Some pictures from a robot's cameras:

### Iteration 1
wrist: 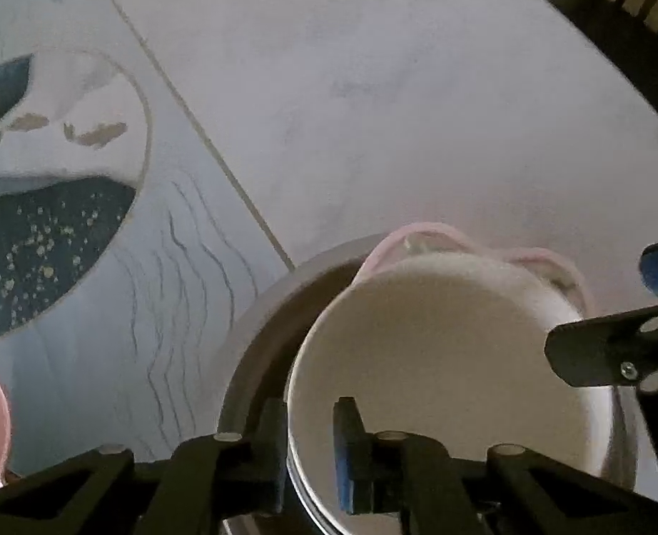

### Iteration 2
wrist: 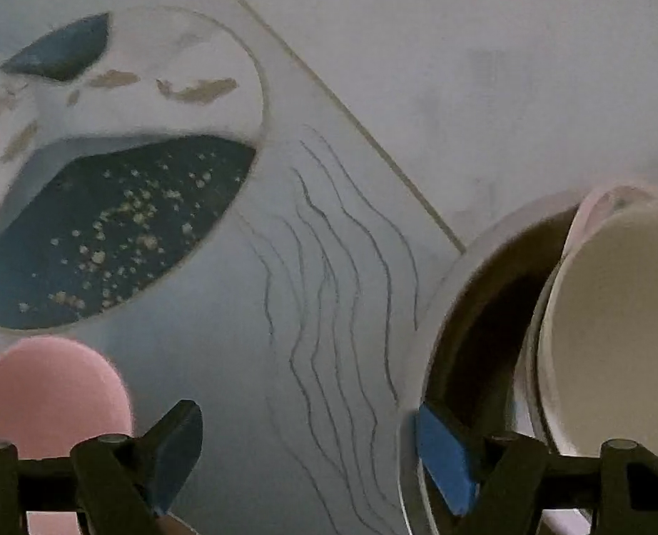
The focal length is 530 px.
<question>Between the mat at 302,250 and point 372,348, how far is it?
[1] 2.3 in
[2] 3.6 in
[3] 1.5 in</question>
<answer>[1] 2.3 in</answer>
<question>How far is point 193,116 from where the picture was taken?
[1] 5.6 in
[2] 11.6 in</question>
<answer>[2] 11.6 in</answer>
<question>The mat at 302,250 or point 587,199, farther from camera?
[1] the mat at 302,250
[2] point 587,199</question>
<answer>[1] the mat at 302,250</answer>
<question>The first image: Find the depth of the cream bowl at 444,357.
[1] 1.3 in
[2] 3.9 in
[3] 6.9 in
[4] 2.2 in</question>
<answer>[3] 6.9 in</answer>
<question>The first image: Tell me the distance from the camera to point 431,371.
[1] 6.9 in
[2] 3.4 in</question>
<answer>[1] 6.9 in</answer>
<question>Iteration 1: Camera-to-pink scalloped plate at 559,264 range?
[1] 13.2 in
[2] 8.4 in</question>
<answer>[2] 8.4 in</answer>
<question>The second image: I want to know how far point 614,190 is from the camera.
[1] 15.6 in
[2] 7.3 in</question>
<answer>[2] 7.3 in</answer>
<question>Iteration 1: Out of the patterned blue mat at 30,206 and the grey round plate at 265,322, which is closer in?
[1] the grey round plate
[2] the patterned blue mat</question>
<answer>[1] the grey round plate</answer>
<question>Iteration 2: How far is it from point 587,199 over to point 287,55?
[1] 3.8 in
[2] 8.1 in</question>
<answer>[2] 8.1 in</answer>
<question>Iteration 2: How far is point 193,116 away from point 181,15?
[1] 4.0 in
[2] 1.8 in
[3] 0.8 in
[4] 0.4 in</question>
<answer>[1] 4.0 in</answer>
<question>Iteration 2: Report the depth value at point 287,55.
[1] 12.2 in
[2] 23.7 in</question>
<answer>[1] 12.2 in</answer>
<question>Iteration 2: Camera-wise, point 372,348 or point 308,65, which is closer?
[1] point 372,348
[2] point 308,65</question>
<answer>[1] point 372,348</answer>
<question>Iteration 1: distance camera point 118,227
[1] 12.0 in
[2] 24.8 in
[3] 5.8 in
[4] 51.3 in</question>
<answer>[1] 12.0 in</answer>
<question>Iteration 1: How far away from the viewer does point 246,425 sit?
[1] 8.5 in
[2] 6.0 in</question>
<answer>[1] 8.5 in</answer>
